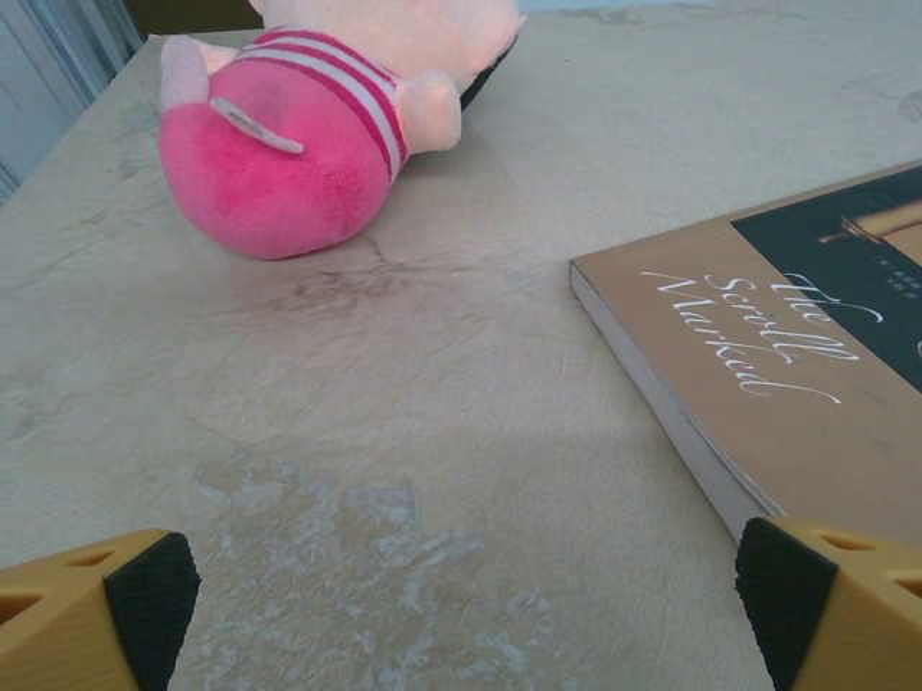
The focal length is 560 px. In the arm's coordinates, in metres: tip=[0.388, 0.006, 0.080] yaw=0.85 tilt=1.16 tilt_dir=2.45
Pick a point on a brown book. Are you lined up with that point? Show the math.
Brown book: pixel (793, 360)
Going straight down, the gripper lands at: (475, 641)
Offset right in the picture ≈ 0.097 m
Offset up in the picture ≈ 0.070 m
Picture right, in the arm's axes = (cos(yaw), sin(yaw)) = (cos(0.85), sin(0.85)) = (0.660, 0.751)
Picture up, in the arm's axes = (-sin(yaw), cos(yaw)) = (-0.751, 0.660)
Move = offset right · picture right + offset up · picture up = 0.097 · (0.660, 0.751) + 0.070 · (-0.751, 0.660) = (0.011, 0.119) m
Goal = tip + move = (0.388, 0.006) + (0.011, 0.119) = (0.399, 0.125) m
Length of the move = √(0.011² + 0.119²) = 0.120 m
Lined up (within 0.02 m)? 0.120 ≥ 0.02, so no
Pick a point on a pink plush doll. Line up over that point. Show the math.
Pink plush doll: pixel (296, 144)
Going straight down, the gripper lands at: (475, 641)
Offset right in the picture ≈ -0.056 m
Offset up in the picture ≈ 0.135 m
Picture right, in the arm's axes = (cos(yaw), sin(yaw)) = (cos(0.85), sin(0.85)) = (0.660, 0.751)
Picture up, in the arm's axes = (-sin(yaw), cos(yaw)) = (-0.751, 0.660)
Move = offset right · picture right + offset up · picture up = -0.056 · (0.660, 0.751) + 0.135 · (-0.751, 0.660) = (-0.138, 0.047) m
Goal = tip + move = (0.388, 0.006) + (-0.138, 0.047) = (0.250, 0.053) m
Length of the move = √((-0.138)² + 0.047²) = 0.146 m
Lined up before moving (within 0.02 m)? 0.146 ≥ 0.02, so no
